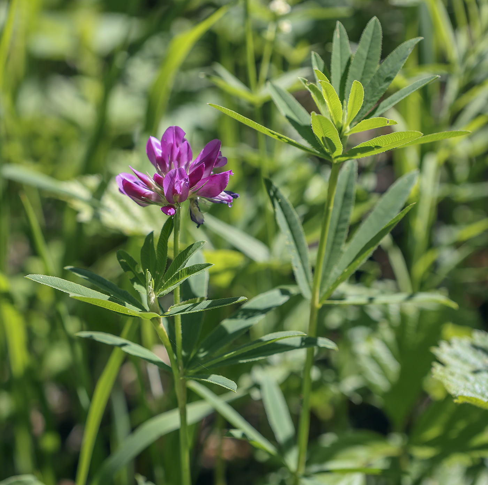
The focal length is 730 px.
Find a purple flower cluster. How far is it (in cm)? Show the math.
Pixel: (179, 176)
Opposite edges: (117, 176), (232, 174)
Size in the image = √((232 − 117)² + (176 − 174)²) = 115 px
Actual size ≈ 3.0 cm
Distance = focal length × actual size / size in the image = 730 × 3.0 / 115 = 19.0 cm
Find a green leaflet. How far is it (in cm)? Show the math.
Pixel: (395, 299)
Opposite edges: (323, 302), (454, 301)
Size in the image = √((454 − 323)² + (302 − 301)²) = 131 px
Actual size ≈ 3.9 cm
Distance = focal length × actual size / size in the image = 730 × 3.9 / 131 = 21.7 cm
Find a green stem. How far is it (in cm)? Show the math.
Pixel: (313, 324)
Opposite edges: (296, 482), (333, 163)
Size in the image = √((333 − 296)² + (482 − 163)²) = 321 px
Actual size ≈ 9.5 cm
Distance = focal length × actual size / size in the image = 730 × 9.5 / 321 = 21.6 cm
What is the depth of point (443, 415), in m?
0.280
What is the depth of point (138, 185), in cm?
18.7
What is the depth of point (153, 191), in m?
0.190
